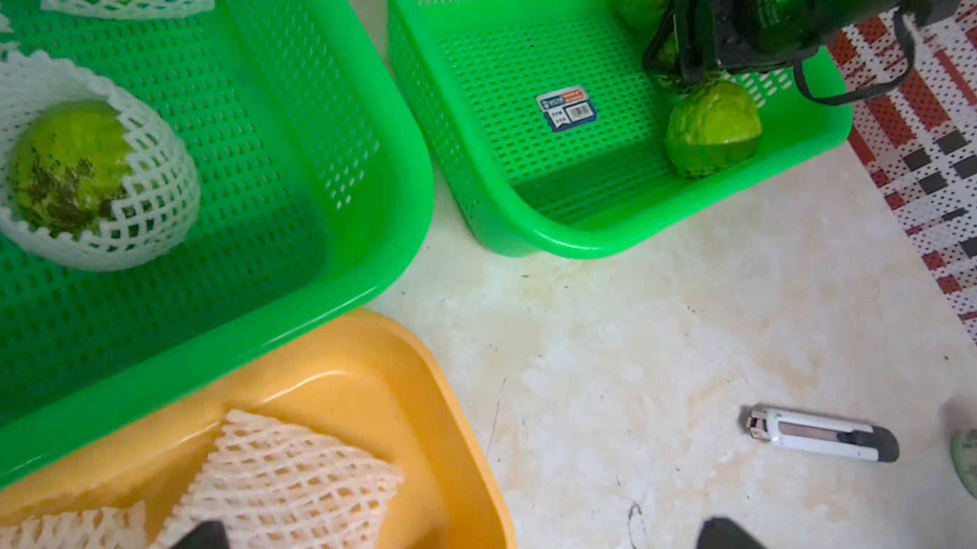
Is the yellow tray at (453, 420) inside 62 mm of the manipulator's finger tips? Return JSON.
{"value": false}
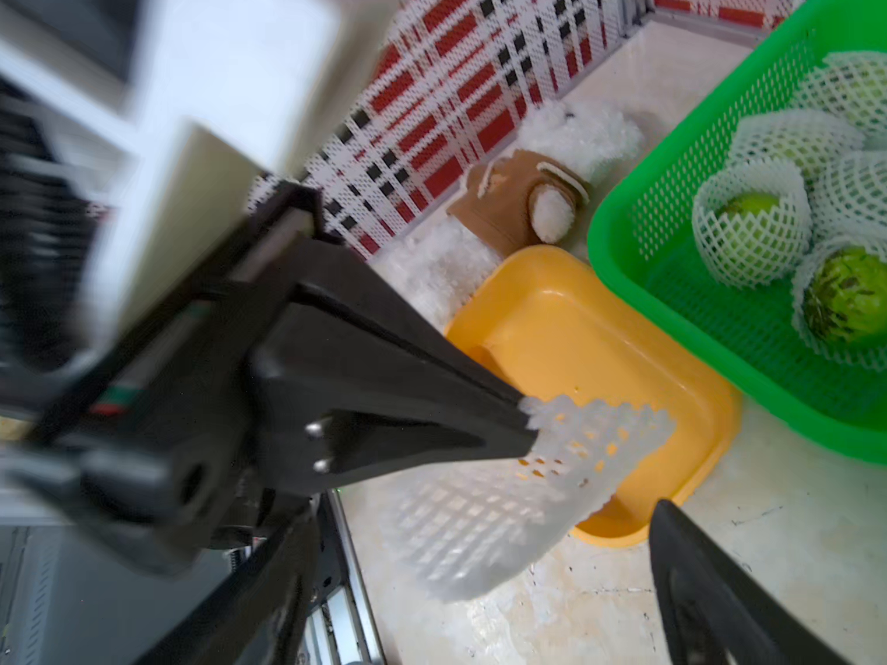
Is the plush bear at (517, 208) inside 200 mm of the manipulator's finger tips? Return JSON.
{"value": false}
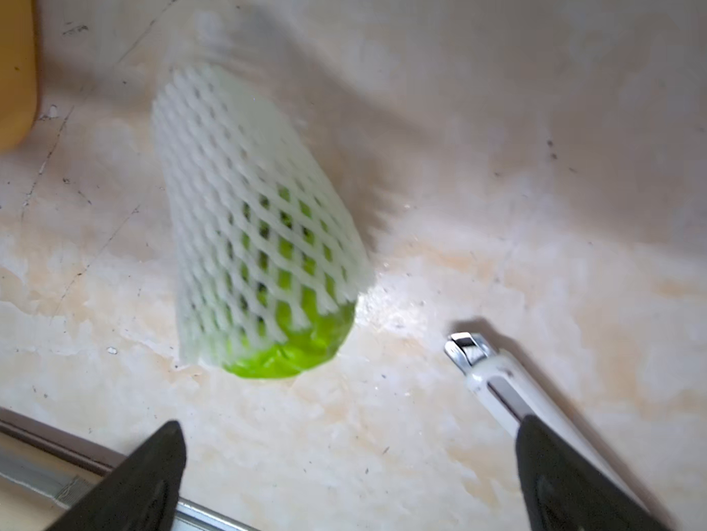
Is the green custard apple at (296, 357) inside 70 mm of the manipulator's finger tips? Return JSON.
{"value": true}
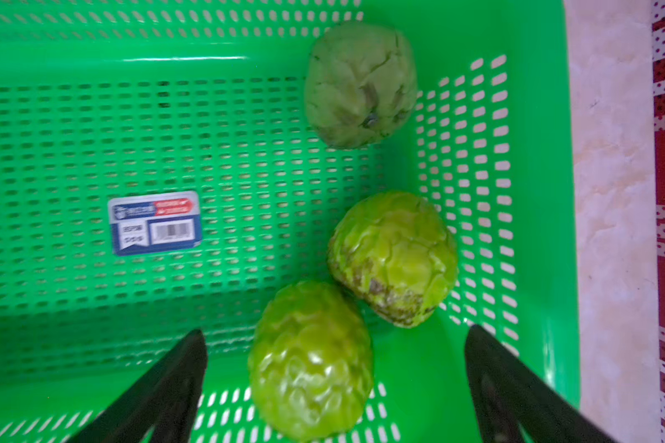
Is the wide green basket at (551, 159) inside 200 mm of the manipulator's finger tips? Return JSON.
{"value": true}
